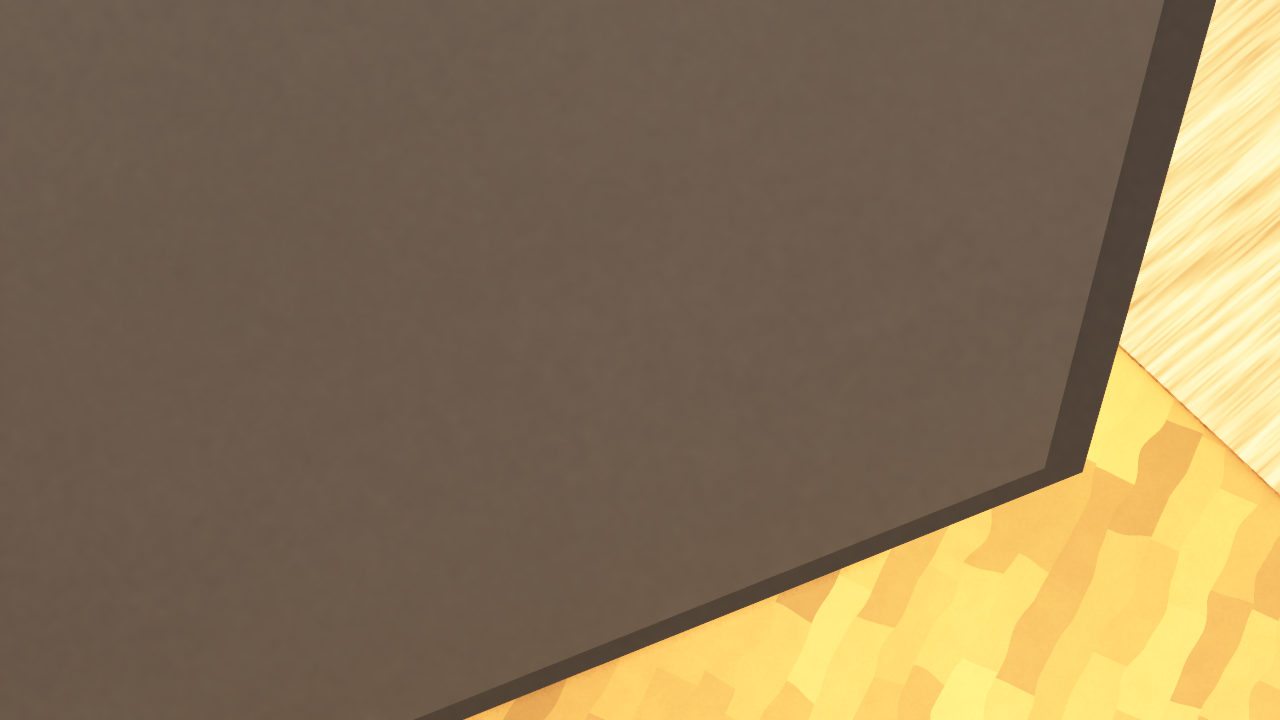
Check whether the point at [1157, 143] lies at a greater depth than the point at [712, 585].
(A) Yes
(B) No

(B) No

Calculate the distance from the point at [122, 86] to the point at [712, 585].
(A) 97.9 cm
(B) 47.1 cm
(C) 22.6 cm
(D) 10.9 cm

(C) 22.6 cm

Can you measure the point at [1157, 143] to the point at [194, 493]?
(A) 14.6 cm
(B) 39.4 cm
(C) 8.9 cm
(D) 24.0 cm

(A) 14.6 cm

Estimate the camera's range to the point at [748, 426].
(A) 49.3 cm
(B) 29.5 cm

(A) 49.3 cm

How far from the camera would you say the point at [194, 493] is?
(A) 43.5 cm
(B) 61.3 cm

(A) 43.5 cm

